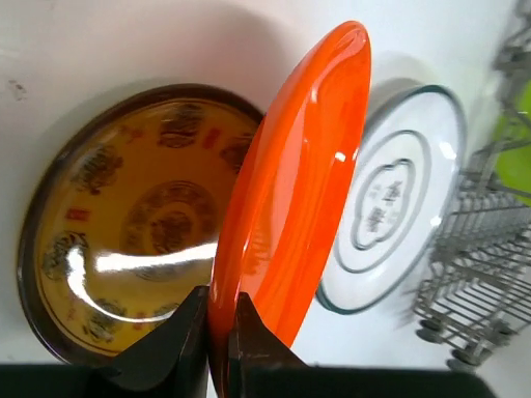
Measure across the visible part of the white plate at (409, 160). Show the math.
Real span: about 17.7 cm
Edges: (365, 307), (430, 85)
Apparent span = sqrt((430 - 365)^2 + (307 - 85)^2) = 231 px
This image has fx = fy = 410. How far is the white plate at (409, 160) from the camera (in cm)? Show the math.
Depth = focal length * real span / apparent span = 410 * 17.7 / 231 = 31.4 cm
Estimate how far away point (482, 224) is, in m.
0.515
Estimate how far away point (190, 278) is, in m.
0.229
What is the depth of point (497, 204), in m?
0.518
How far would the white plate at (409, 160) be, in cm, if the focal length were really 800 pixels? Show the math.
Depth = focal length * real span / apparent span = 800 * 17.7 / 231 = 61.3 cm
